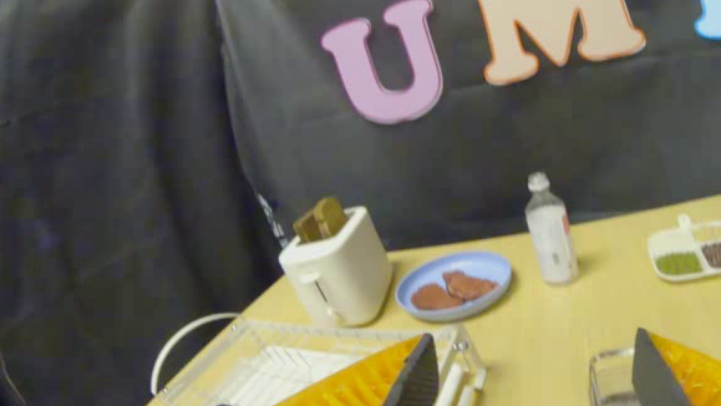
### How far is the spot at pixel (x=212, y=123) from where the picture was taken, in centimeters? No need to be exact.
127

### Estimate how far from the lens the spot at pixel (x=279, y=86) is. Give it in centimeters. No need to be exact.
113

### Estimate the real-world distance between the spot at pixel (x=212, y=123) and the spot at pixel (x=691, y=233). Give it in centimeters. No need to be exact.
134

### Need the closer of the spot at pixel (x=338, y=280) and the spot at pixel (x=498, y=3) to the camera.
spot at pixel (x=338, y=280)

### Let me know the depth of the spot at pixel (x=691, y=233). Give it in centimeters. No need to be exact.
49

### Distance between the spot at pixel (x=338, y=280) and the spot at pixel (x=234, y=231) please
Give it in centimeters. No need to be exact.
79

